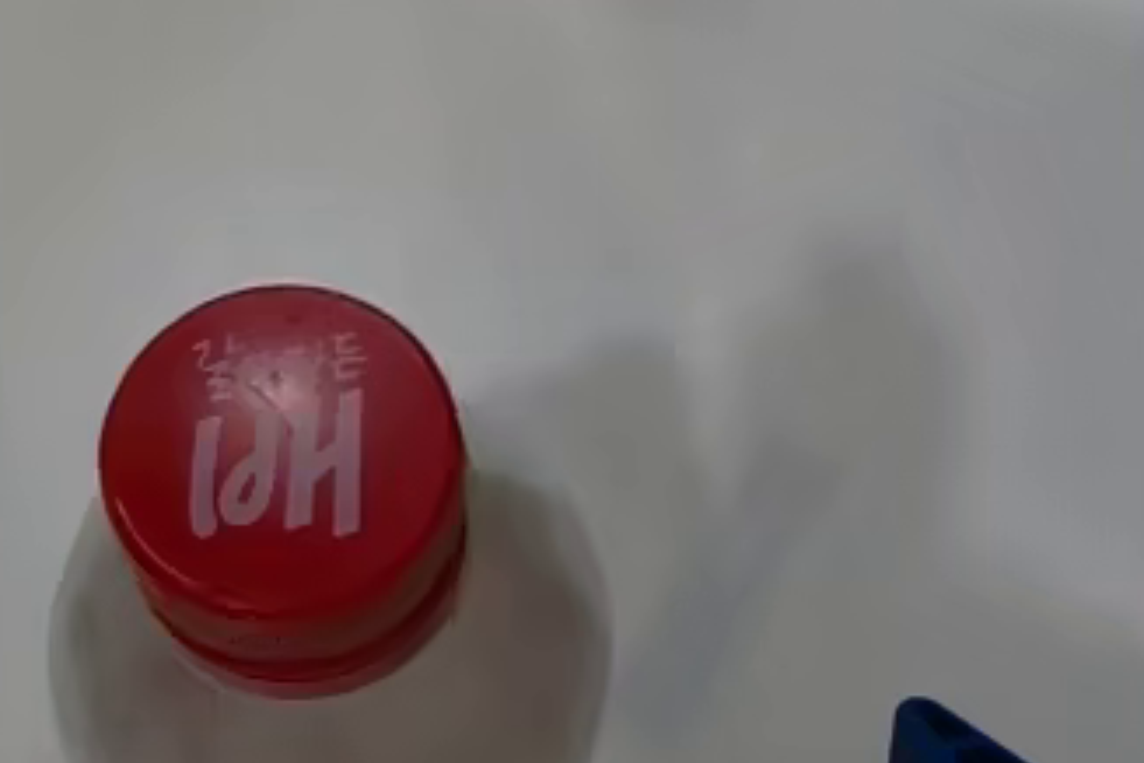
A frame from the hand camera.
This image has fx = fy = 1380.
Question: What width must the gripper clear to close on the red cap @ (274, 484) in millimetres? Just the number.
Answer: 29

Question: Depth to the red cap @ (274, 484), please. [millimetres] Just the number.
Answer: 110

